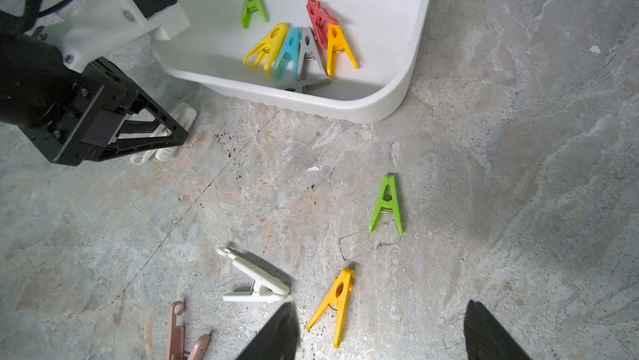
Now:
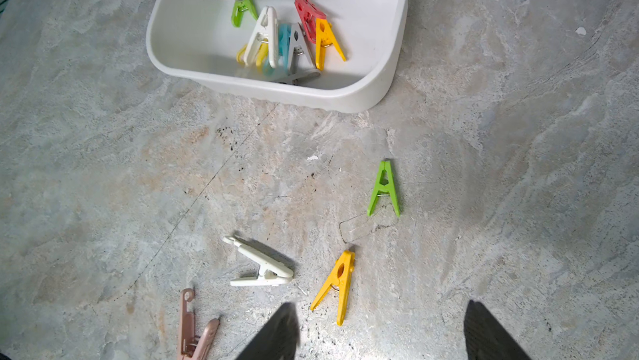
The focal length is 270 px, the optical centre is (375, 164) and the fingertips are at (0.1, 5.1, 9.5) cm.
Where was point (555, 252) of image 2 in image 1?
[564, 279]
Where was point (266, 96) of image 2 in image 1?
[272, 102]
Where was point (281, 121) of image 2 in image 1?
[282, 129]
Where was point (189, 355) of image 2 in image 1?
out of view
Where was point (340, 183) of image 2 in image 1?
[341, 196]
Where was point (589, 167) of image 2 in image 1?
[601, 191]
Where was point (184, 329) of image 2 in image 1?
[172, 344]
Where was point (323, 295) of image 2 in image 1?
[320, 314]
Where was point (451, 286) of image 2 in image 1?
[454, 310]
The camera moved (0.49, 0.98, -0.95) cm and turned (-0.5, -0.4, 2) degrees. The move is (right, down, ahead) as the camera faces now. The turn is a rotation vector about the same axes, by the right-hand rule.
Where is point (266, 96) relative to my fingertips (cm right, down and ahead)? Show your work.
Match in image 1: (272, 102)
Lens distortion: small
Without the rotation = (272, 102) rotated by (0.5, 0.4, -2) degrees = (272, 103)
Parallax in y = 103 - 96 = 7 px, too small to triangulate
Depth ≈ 26.0 cm
Right of the camera ≈ -10.6 cm
Down from the camera ≈ -6.1 cm
From the fingertips = (right, down, depth) - fingertips = (-10.6, -6.1, 26.0) - (0.1, 5.1, 9.5) = (-10.7, -11.2, 16.5) cm
If I closed now, would that point be between the fingertips? no
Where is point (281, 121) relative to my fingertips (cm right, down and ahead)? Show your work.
Match in image 1: (282, 129)
Lens distortion: small
Without the rotation = (282, 129) rotated by (0.5, 0.4, -2) degrees = (283, 130)
Parallax in y = 130 - 121 = 9 px, too small to triangulate
Depth ≈ 28.5 cm
Right of the camera ≈ -9.9 cm
Down from the camera ≈ -4.3 cm
From the fingertips = (right, down, depth) - fingertips = (-9.9, -4.3, 28.5) - (0.1, 5.1, 9.5) = (-10.0, -9.4, 19.0) cm
If I closed now, would that point be between the fingertips? no
